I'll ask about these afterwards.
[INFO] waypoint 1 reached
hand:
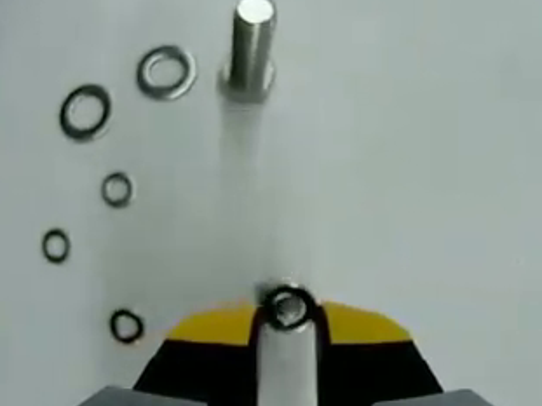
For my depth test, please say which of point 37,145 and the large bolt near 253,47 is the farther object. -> point 37,145
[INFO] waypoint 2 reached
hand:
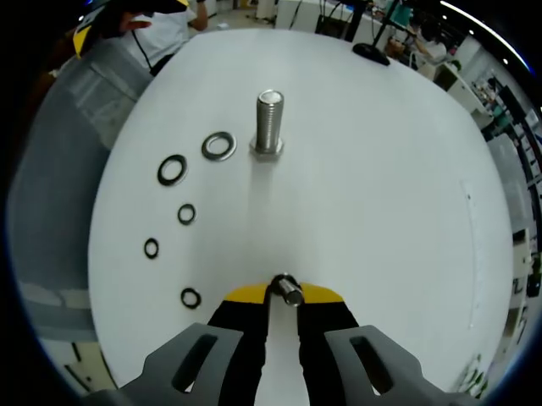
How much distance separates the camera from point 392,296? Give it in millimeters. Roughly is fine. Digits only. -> 133
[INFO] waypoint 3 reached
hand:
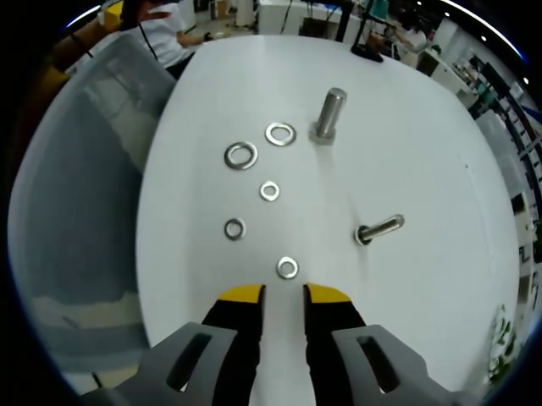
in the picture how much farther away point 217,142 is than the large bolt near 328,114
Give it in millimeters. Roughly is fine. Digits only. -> 28
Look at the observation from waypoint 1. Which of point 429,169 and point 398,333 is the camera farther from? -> point 429,169
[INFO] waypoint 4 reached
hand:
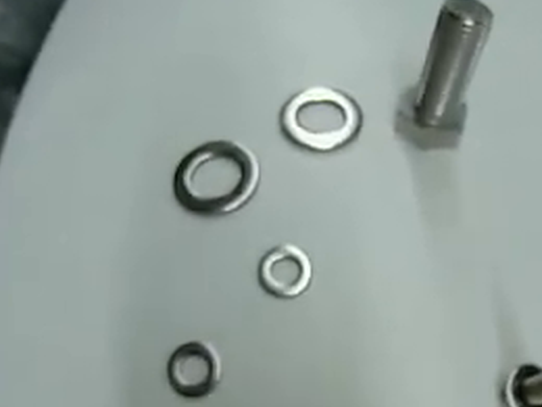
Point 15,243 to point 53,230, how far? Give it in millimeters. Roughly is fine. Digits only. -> 21
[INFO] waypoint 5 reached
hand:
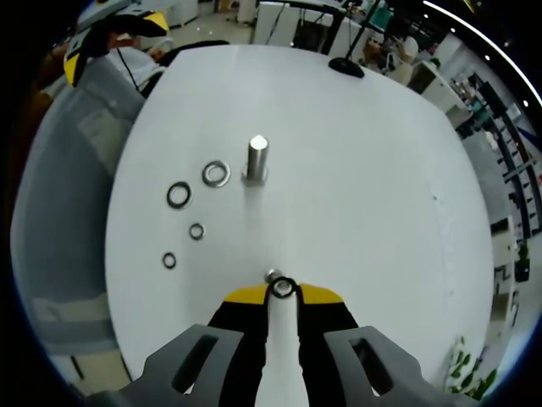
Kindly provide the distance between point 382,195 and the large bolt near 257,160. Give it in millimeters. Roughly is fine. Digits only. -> 200
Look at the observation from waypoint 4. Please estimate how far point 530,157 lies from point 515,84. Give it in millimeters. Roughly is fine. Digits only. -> 50
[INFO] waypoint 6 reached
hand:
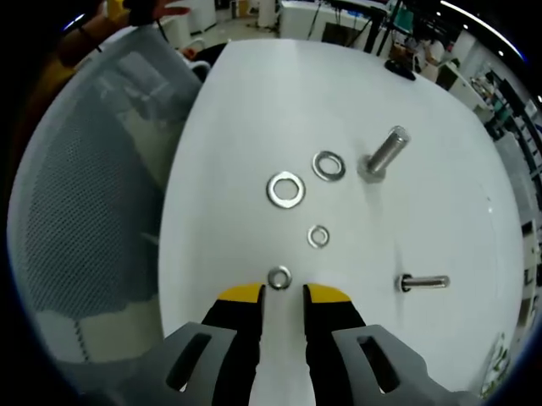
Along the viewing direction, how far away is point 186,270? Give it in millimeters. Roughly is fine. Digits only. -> 131
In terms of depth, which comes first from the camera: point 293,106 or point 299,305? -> point 299,305
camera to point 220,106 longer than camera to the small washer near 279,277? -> yes
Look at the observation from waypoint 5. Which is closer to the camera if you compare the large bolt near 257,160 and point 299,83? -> large bolt near 257,160
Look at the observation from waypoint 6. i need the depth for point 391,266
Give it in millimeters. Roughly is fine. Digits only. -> 139
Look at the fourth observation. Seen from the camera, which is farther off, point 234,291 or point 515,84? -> point 515,84
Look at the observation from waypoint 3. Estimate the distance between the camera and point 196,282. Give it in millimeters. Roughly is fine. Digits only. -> 133
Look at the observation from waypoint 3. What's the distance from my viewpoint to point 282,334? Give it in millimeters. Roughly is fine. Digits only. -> 123
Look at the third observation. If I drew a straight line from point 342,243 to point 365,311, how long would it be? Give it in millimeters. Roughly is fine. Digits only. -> 72
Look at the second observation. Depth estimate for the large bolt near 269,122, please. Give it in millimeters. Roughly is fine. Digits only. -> 120
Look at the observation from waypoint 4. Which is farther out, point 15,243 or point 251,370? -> point 15,243
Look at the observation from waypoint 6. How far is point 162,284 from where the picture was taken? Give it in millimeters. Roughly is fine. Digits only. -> 125
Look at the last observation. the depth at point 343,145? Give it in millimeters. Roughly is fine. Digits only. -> 184
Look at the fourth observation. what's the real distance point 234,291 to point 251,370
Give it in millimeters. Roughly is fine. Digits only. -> 29
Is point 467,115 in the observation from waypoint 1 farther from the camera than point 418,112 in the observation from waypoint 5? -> no
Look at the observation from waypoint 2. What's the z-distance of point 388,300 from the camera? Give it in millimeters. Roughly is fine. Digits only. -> 132
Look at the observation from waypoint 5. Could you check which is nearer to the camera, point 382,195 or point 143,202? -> point 143,202
